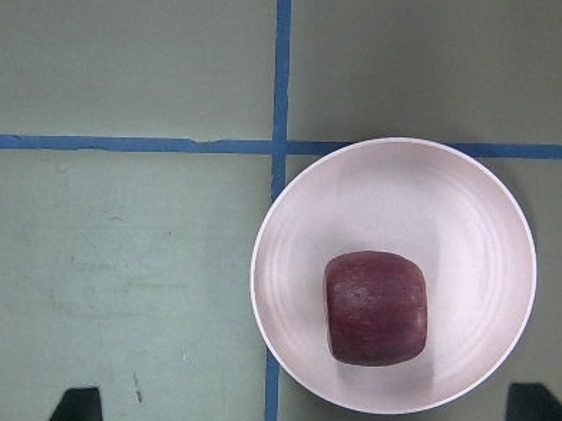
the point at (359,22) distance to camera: 46.3 cm
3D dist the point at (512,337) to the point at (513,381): 5.4 cm
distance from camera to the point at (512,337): 46.8 cm
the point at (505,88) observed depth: 47.0 cm
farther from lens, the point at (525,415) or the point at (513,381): the point at (513,381)
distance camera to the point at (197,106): 47.1 cm
